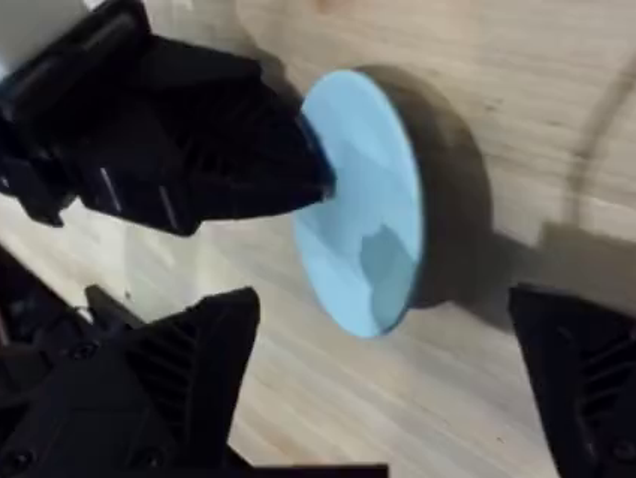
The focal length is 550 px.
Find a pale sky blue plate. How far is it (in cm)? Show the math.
Position in the image: (359, 231)
Edge pixels: (359, 74), (359, 336)
Size in the image = 336 - 74 = 262 px
Real size ≈ 11.0 cm
Depth = focal length × real size / size in the image = 550 × 11.0 / 262 = 23.1 cm
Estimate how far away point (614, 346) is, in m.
0.187
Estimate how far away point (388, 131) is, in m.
0.204
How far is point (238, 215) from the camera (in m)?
0.238
